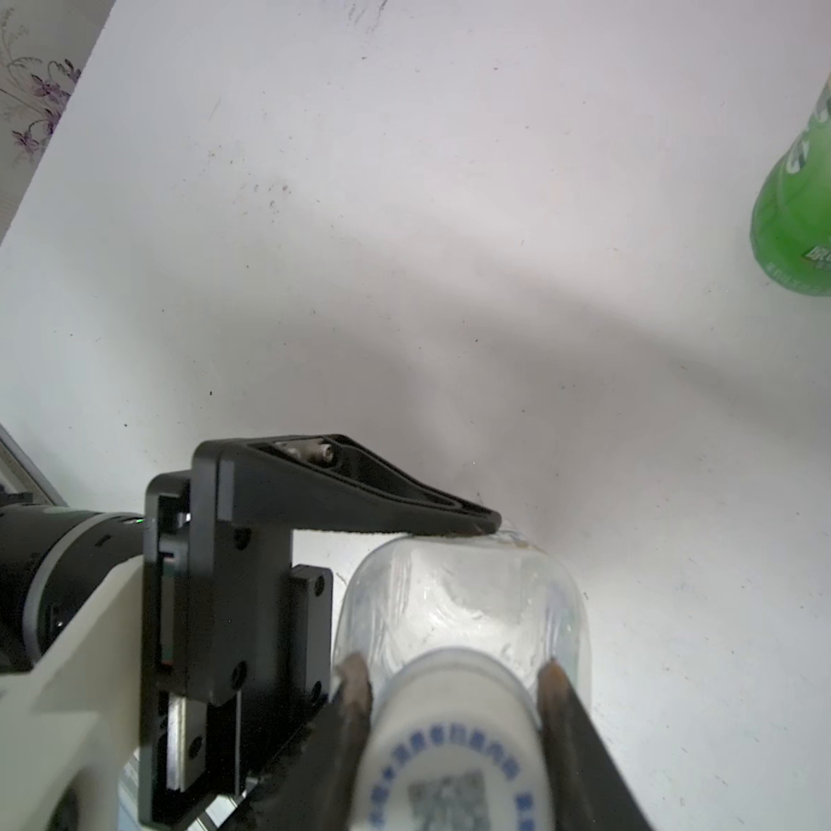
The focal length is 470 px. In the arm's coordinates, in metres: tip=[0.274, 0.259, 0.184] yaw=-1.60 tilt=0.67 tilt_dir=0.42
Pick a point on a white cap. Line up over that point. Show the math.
White cap: pixel (451, 761)
Going straight down, the gripper lands at: (454, 690)
Error right in the image ≈ 0.009 m
Error up in the image ≈ 0.001 m
Image right, in the arm's axes = (cos(yaw), sin(yaw)) = (cos(-1.60), sin(-1.60)) = (-0.029, -1.000)
Image up, in the arm's axes = (-sin(yaw), cos(yaw)) = (1.000, -0.029)
Move = error right × image right + error up × image up = 0.009 × (-0.029, -1.000) + 0.001 × (1.000, -0.029) = (0.001, -0.009) m
Target = tip + move = (0.274, 0.259) + (0.001, -0.009) = (0.275, 0.250) m
Length of the move = √(0.001² + (-0.009)²) = 0.009 m
Lined up already (within 0.02 m)? 0.009 < 0.02, so yes
